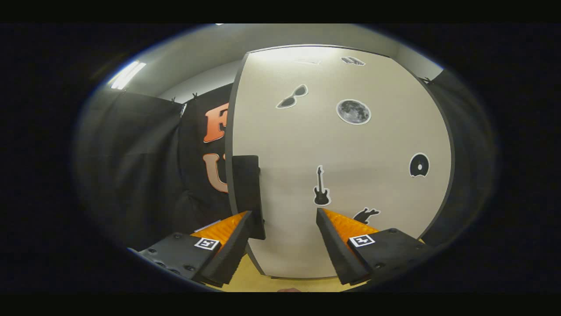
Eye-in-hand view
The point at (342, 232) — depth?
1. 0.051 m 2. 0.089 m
2
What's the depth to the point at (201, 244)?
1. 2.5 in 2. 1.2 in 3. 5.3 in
1
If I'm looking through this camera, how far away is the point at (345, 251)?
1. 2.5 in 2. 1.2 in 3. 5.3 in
1
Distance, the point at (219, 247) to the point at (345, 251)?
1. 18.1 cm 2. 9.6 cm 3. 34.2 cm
2
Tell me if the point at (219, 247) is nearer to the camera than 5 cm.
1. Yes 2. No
2
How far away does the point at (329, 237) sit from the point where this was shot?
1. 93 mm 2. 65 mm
1
